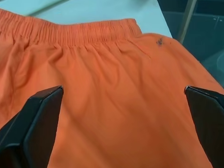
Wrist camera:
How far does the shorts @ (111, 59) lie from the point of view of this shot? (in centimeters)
About 21 cm
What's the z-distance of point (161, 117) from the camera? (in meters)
About 0.17 m
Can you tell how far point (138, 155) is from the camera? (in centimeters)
About 16 cm
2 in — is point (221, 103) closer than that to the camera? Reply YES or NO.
NO
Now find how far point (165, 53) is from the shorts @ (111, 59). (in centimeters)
About 6 cm
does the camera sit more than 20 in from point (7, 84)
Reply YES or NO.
NO
